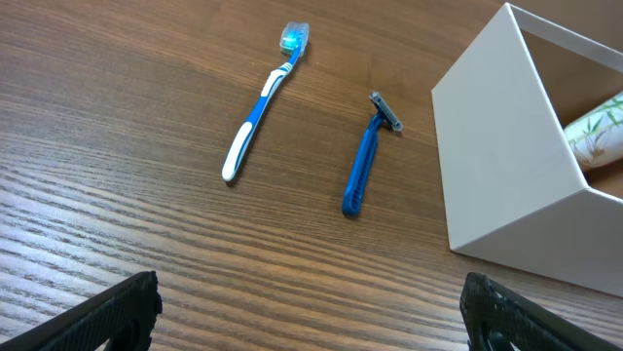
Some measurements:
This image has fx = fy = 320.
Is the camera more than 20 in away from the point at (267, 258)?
No

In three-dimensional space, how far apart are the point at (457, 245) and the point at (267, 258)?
Around 14.2 cm

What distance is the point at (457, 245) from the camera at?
Around 23.7 cm

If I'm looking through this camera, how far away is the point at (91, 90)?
Around 22.0 cm

